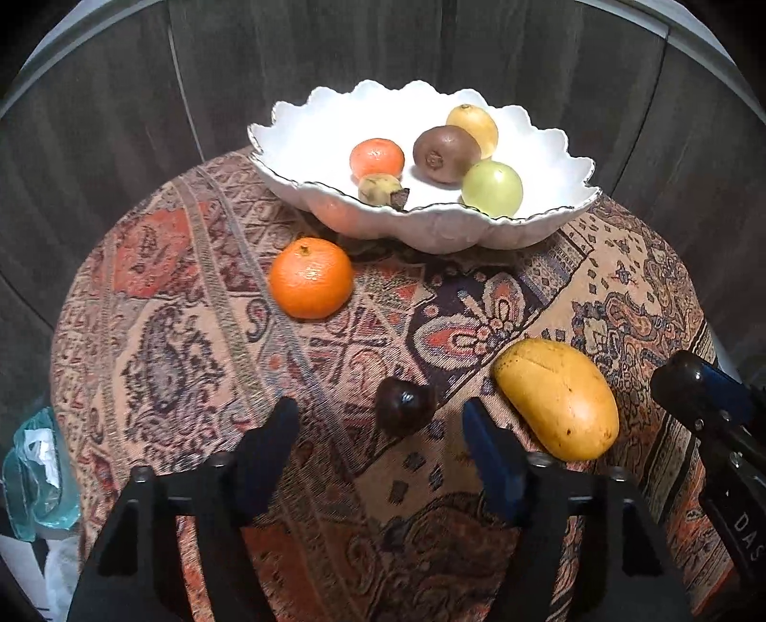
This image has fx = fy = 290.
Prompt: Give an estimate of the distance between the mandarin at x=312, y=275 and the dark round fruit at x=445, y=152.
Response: It's about 15.0 centimeters.

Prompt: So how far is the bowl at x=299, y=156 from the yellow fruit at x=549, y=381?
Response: Estimated: 24.7 centimeters.

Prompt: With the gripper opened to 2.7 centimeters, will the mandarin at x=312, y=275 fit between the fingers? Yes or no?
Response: no

